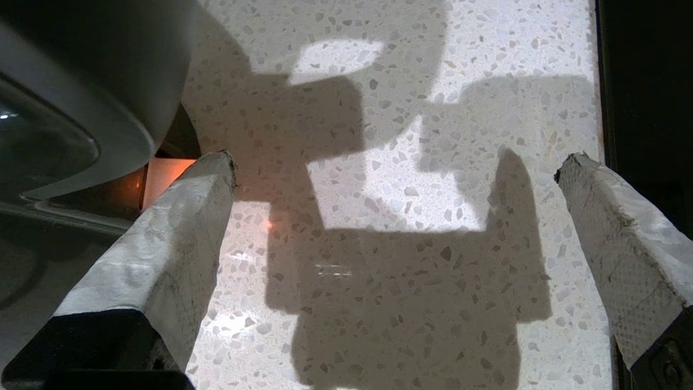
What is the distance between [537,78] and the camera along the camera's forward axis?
0.18 meters

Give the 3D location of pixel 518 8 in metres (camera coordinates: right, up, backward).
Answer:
(0.076, 0.082, -0.186)

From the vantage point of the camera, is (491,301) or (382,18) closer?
(491,301)

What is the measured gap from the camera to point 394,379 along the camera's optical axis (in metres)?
0.16

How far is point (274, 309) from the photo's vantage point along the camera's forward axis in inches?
6.60

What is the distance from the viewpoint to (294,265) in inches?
6.67

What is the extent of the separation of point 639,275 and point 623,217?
0.01 metres

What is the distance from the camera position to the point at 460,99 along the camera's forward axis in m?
0.18

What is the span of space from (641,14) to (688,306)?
0.495 feet

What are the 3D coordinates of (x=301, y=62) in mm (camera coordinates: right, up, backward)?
(-20, 60, -193)

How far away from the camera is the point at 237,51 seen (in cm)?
19.7

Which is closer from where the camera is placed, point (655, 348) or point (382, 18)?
point (655, 348)

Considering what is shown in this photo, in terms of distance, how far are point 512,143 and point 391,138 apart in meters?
0.05

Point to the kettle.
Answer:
[56, 35]

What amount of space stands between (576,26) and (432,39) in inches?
2.41

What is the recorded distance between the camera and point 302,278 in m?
0.17

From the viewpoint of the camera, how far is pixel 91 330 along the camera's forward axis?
0.07 m

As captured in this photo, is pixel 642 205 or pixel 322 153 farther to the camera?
pixel 322 153
